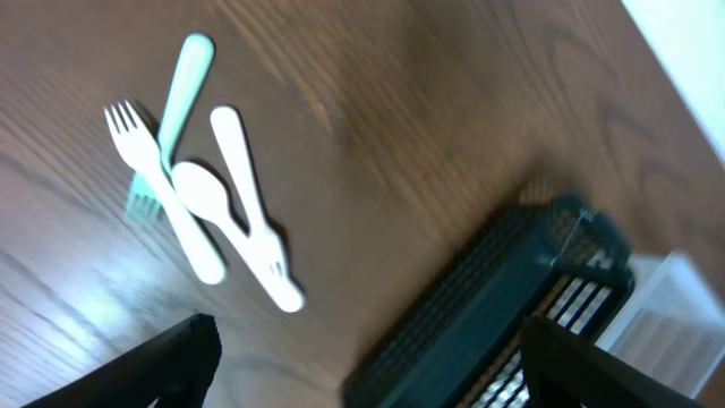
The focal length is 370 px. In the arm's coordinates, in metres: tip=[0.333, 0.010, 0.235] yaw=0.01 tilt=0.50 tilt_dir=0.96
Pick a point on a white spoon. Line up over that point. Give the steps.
White spoon: at (197, 185)
Going straight down, the gripper lands at: (281, 226)
Gap right in the picture ~ -0.068 m
Gap up in the picture ~ 0.036 m
Picture right, in the arm's axes = (cos(yaw), sin(yaw)) = (cos(0.01), sin(0.01)) = (1.000, 0.010)
Picture up, in the arm's axes = (-sin(yaw), cos(yaw)) = (-0.010, 1.000)
Move = gap right * picture right + gap up * picture up = -0.068 * (1.000, 0.010) + 0.036 * (-0.010, 1.000) = (-0.068, 0.035) m
Target = tip + move = (0.333, 0.010) + (-0.068, 0.035) = (0.265, 0.045) m
Length of the move = sqrt((-0.068)**2 + 0.035**2) = 0.076 m
Lined up already (within 0.02 m)? 0.076 >= 0.02, so no
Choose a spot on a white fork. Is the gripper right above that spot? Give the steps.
White fork: at (134, 142)
Going straight down, the gripper lands at: (281, 226)
Gap right in the picture ~ -0.111 m
Gap up in the picture ~ 0.068 m
Picture right, in the arm's axes = (cos(yaw), sin(yaw)) = (cos(0.01), sin(0.01)) = (1.000, 0.010)
Picture up, in the arm's axes = (-sin(yaw), cos(yaw)) = (-0.010, 1.000)
Move = gap right * picture right + gap up * picture up = -0.111 * (1.000, 0.010) + 0.068 * (-0.010, 1.000) = (-0.112, 0.067) m
Target = tip + move = (0.333, 0.010) + (-0.112, 0.067) = (0.221, 0.077) m
Length of the move = sqrt((-0.112)**2 + 0.067**2) = 0.131 m
Lined up (within 0.02 m)? 0.131 >= 0.02, so no
